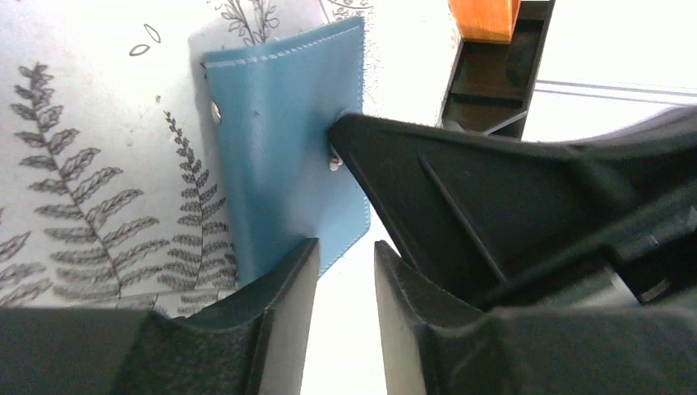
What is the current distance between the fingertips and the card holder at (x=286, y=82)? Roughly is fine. 70 mm.
